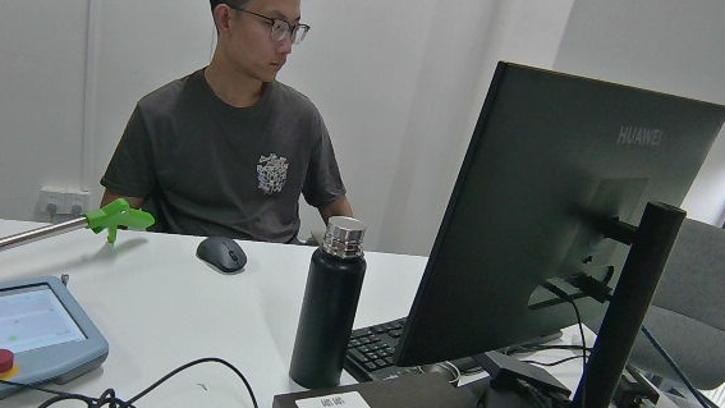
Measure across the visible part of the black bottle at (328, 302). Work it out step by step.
True size: about 6.6 cm
Endpoints: (304, 298), (356, 308)
Size in the image = sqrt((356 - 304)^2 + (308 - 298)^2) = 53 px
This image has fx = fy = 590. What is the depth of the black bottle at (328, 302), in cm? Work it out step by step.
Depth = focal length * true size / size in the image = 590 * 6.6 / 53 = 73.5 cm
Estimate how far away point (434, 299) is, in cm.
58.5
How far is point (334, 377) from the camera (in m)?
0.78
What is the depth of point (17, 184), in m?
2.18
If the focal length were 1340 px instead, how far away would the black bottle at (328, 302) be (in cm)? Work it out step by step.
Depth = focal length * true size / size in the image = 1340 * 6.6 / 53 = 166.9 cm
